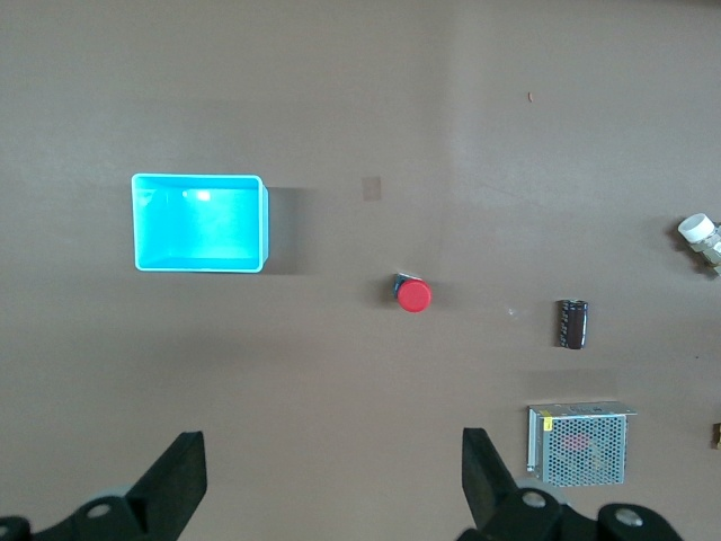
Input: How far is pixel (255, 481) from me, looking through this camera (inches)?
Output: The depth is 23.7 inches.
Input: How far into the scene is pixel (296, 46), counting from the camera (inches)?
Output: 20.9 inches, roughly.
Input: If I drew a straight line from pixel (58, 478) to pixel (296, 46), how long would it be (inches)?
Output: About 25.8 inches.
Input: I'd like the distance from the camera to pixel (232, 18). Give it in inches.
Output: It's roughly 20.7 inches from the lens.
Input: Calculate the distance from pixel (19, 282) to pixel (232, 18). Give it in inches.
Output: Around 17.0 inches, point to point.
